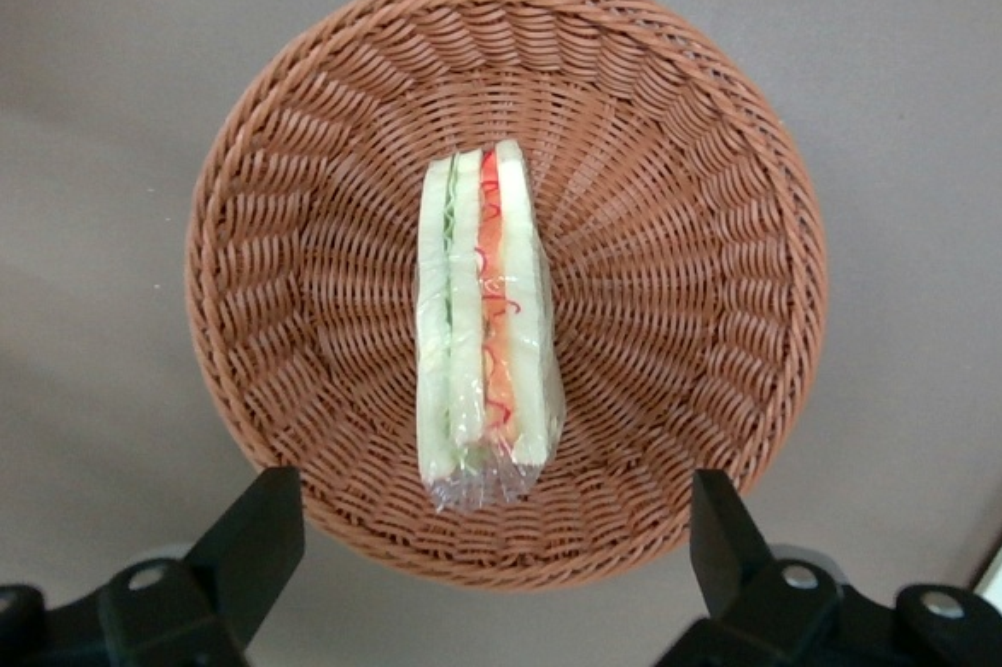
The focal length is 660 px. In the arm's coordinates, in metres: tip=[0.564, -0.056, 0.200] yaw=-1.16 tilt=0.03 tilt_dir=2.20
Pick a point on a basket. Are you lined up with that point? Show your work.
Basket: at (676, 214)
Where the gripper would land: (524, 367)
Offset right in the picture ≈ 0.070 m
Offset up in the picture ≈ 0.048 m
Picture right, in the arm's axes = (cos(yaw), sin(yaw)) = (cos(-1.16), sin(-1.16)) = (0.399, -0.917)
Picture up, in the arm's axes = (-sin(yaw), cos(yaw)) = (0.917, 0.399)
Move = offset right * picture right + offset up * picture up = 0.070 * (0.399, -0.917) + 0.048 * (0.917, 0.399) = (0.072, -0.045) m
New position = tip + move = (0.564, -0.056) + (0.072, -0.045) = (0.636, -0.101) m
Length of the move = sqrt(0.072^2 + (-0.045)^2) = 0.085 m
Lined up (within 0.02 m)? 0.085 >= 0.02, so no
